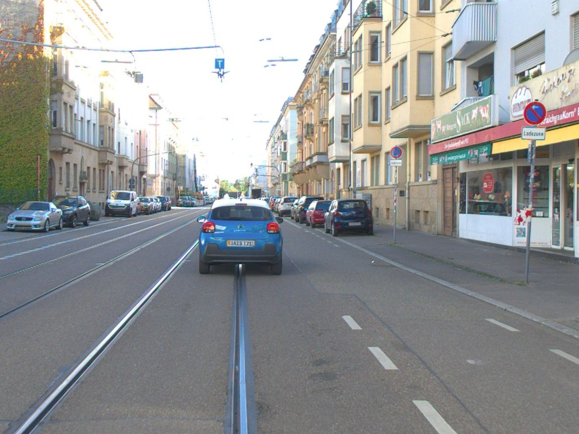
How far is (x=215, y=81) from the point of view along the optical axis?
916 inches

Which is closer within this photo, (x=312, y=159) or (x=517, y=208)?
(x=517, y=208)

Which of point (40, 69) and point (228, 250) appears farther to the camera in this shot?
point (40, 69)

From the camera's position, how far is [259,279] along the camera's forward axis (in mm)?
14009

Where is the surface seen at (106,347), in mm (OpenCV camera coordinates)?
(-1928, 1310, 7504)

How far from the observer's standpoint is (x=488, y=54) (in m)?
22.6

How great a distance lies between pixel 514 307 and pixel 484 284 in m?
2.83

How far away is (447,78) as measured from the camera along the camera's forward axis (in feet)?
90.8

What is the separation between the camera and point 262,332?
8522 millimetres

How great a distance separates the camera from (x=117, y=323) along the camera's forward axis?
9.15m

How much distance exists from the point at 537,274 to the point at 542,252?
4.02 meters

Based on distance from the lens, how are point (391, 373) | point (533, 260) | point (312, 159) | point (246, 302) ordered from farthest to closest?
point (312, 159), point (533, 260), point (246, 302), point (391, 373)

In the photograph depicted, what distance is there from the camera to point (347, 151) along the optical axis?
5038 cm

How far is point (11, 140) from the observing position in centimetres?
4414

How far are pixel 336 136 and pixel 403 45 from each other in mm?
20586

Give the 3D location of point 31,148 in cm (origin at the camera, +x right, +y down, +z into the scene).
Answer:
(-1621, -412, 4429)

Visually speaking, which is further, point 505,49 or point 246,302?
point 505,49

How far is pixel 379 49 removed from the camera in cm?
3932

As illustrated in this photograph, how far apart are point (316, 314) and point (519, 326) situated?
8.68 ft

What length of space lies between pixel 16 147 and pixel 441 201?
2833 centimetres

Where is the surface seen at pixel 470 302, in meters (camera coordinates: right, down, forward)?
(2.89, 1.30, 11.65)

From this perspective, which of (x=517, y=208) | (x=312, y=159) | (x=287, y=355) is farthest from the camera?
(x=312, y=159)

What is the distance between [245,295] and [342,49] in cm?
4476
